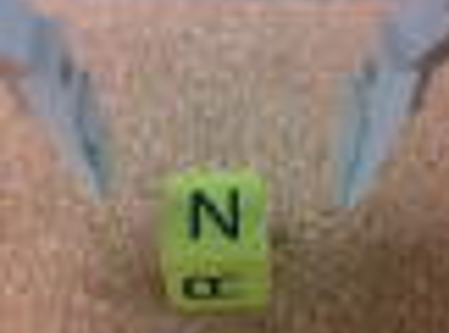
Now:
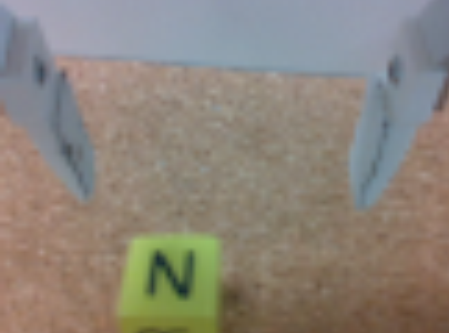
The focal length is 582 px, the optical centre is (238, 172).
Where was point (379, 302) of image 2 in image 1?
[438, 233]
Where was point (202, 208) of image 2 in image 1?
[230, 146]
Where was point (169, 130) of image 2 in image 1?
[184, 66]
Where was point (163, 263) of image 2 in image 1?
[205, 202]
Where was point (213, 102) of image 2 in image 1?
[229, 34]
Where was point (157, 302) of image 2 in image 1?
[204, 245]
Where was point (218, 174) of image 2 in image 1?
[245, 110]
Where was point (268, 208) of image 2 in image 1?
[304, 141]
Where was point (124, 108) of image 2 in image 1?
[133, 45]
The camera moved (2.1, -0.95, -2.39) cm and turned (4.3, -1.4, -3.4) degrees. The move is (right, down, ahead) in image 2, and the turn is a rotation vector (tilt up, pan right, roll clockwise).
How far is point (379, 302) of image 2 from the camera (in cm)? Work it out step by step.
Same point in image 1: (438, 233)
Lens distortion: small
Corrected for the turn = (438, 233) rotated by (-4.3, 1.4, 3.4) degrees = (451, 291)
Disparity in x = 451 - 379 = 72 px
Pixels from centre = 451 - 238 = 213 px
Depth = (focal length * move right - pixels from centre * move ahead) / disparity = (582 * 2.1 - 213 * (-2.39)) / 72 = (1222.2 - (-509.07)) / 72 = 1731.27 / 72 = 24.0 cm
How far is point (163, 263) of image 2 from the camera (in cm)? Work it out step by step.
Same point in image 1: (205, 202)
Lens distortion: small
Corrected for the turn = (205, 202) rotated by (-4.3, 1.4, 3.4) degrees = (216, 244)
Disparity in x = 216 - 163 = 53 px
Pixels from centre = 216 - 238 = -22 px
Depth = (focal length * move right - pixels from centre * move ahead) / disparity = (582 * 2.1 - (-22) * (-2.39)) / 53 = (1222.2 - 52.58) / 53 = 1169.62 / 53 = 22.1 cm
